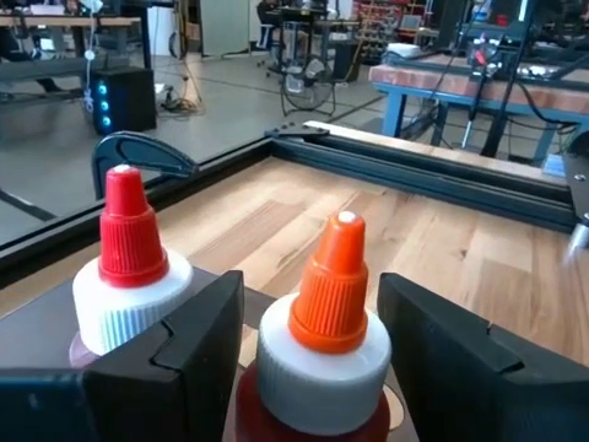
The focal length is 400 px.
In this photo, the way the orange-capped food coloring bottle located at 331,322 must go, left or right, to reach the red-capped bottle located at 130,276 is left.
direction to move the white collar located at 279,350 to reach the red-capped bottle located at 130,276, left or right: left
The red-capped bottle located at 130,276 is the target; the vertical direction the white collar located at 279,350 needs to travel in the image is up.
